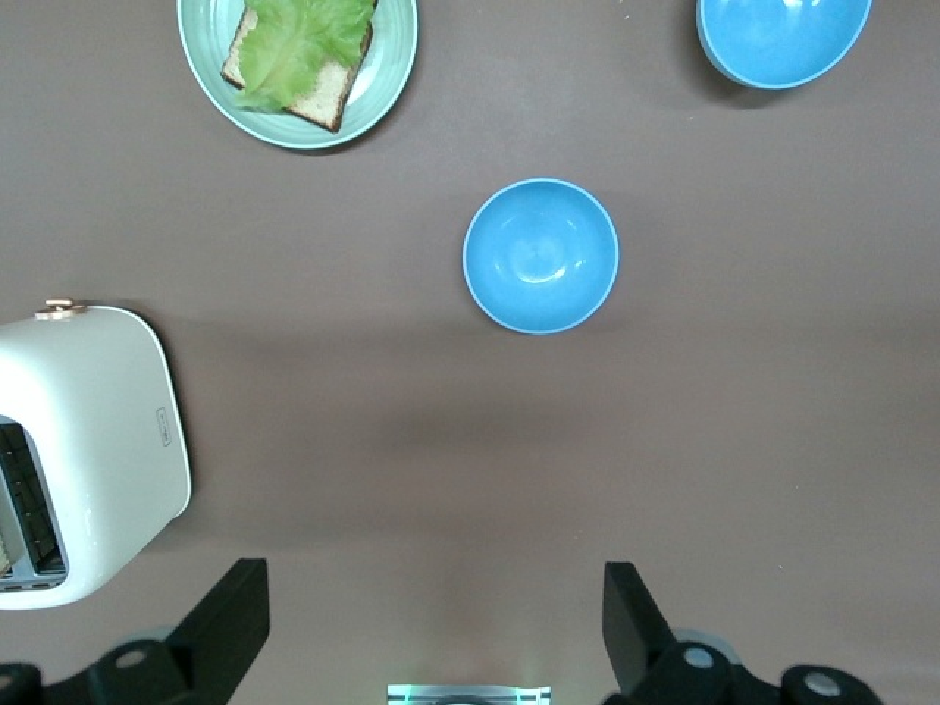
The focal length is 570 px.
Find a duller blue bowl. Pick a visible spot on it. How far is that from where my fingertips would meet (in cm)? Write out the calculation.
Where the fingertips would meet: pixel (438, 574), depth ≈ 16.4 cm
Duller blue bowl: pixel (542, 254), depth ≈ 52.8 cm
Forward = object depth − fingertip depth = 52.8 − 16.4 = 36.4 cm
Right of the fingertips ≈ 7.3 cm
Down from the fingertips ≈ -15.9 cm
Total distance = √(forward² + right² + down²) = √(36.4² + 7.3² + (-15.9)²) = 40.4 cm
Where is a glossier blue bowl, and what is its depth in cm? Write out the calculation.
Pixel: (783, 38)
Opposite edges: (701, 45), (852, 45)
Size in the image = 852 − 701 = 151 px
True size ≈ 11.6 cm
Distance = focal length × true size / size in the image = 570 × 11.6 / 151 = 43.8 cm
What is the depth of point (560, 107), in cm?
50.8
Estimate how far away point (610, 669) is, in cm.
66.6
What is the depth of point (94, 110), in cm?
50.8
